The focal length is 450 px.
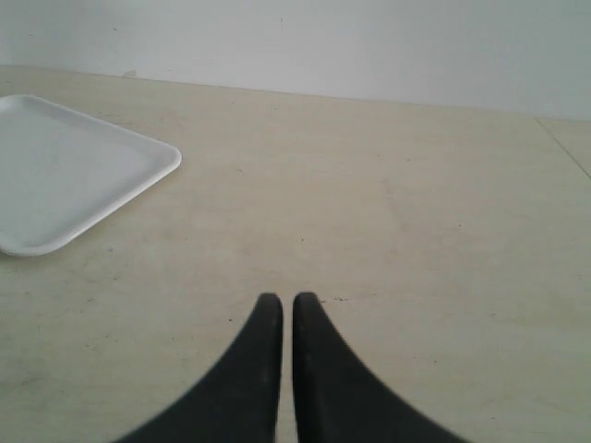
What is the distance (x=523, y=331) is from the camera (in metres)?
0.333

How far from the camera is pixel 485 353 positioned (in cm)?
31.4

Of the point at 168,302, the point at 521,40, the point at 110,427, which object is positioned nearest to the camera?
the point at 110,427

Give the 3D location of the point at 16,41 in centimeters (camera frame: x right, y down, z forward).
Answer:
(-38.8, -22.4, 64.1)

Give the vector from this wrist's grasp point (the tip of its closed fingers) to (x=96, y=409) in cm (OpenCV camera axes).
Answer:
(-11.1, 8.5, 13.9)

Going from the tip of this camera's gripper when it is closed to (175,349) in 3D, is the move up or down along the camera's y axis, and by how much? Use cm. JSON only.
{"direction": "down", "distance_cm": 6.3}

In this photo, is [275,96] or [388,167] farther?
[275,96]

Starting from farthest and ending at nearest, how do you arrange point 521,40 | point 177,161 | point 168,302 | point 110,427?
point 521,40 > point 177,161 > point 168,302 > point 110,427

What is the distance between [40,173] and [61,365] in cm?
23.6

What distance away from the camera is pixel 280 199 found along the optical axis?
446mm

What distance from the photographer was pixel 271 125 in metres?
0.583

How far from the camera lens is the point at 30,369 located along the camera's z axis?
27.6 cm

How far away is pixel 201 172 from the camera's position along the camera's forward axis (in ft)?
1.559

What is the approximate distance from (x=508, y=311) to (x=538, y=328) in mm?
22

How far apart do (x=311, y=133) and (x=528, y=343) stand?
0.342 metres

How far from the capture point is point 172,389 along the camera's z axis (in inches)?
10.72

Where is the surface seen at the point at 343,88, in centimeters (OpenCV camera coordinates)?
(7.1, -16.7, 66.5)

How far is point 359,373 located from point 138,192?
1.285ft

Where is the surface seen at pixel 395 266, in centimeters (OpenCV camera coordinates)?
(8.4, 5.3, 37.9)

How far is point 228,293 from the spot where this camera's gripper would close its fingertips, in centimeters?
22.7

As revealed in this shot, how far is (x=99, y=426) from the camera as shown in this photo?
0.251 metres

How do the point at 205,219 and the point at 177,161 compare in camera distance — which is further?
the point at 177,161

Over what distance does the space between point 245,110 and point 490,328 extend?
411 millimetres

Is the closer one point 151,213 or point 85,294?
point 85,294

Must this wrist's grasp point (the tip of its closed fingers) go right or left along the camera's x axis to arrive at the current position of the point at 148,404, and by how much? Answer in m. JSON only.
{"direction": "left", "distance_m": 0.083}

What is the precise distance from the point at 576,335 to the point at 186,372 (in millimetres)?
276

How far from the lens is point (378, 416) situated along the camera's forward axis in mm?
65
